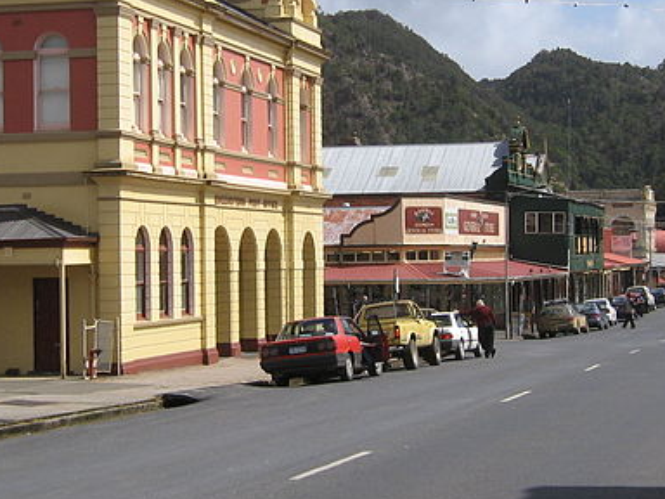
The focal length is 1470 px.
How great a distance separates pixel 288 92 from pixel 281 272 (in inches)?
218

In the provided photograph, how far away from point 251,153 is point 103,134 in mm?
9910

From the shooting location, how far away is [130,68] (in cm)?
3355

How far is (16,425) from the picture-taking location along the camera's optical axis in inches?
862

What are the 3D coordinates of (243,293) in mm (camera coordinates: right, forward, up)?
(-2646, 43505, -1310)

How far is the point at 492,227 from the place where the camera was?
245ft

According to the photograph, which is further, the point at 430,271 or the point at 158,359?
the point at 430,271

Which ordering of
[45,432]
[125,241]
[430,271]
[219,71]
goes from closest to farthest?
[45,432] → [125,241] → [219,71] → [430,271]

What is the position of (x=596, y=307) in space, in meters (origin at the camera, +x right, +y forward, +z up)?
(12.73, 71.06, -2.80)

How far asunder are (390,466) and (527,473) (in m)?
1.52

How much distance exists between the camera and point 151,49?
3487cm

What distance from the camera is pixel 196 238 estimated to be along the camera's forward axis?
37874mm

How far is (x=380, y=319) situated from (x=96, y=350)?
321 inches

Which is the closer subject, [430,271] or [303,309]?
[303,309]

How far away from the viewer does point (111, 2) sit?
32.8 meters

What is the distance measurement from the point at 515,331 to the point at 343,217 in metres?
9.27

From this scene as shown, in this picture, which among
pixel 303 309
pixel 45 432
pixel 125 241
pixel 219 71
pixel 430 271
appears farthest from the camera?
pixel 430 271

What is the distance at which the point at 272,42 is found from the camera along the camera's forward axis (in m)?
43.5

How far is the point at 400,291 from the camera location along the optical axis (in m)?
66.1

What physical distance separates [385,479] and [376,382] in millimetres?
16933

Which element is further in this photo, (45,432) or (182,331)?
(182,331)

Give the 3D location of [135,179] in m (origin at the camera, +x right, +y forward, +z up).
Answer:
(-4.51, 33.56, 1.61)

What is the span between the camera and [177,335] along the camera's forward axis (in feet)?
119
